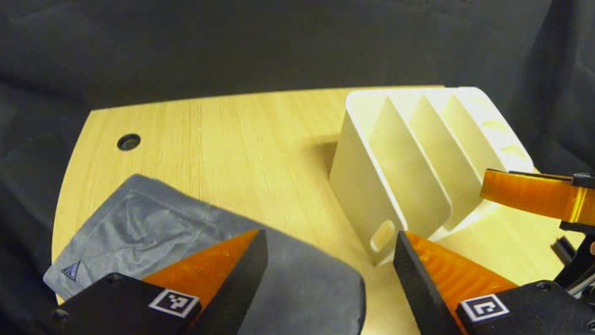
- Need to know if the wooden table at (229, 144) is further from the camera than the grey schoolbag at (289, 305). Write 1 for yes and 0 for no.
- 1
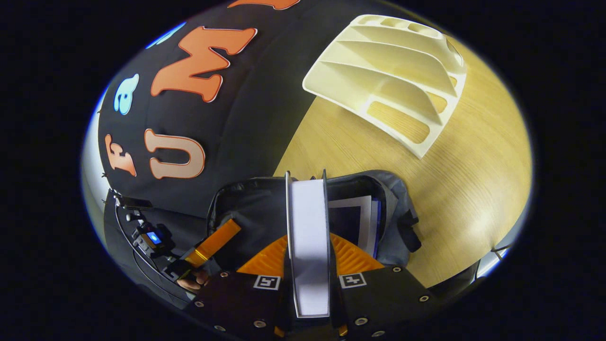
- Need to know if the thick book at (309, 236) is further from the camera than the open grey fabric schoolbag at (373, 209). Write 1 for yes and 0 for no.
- 0
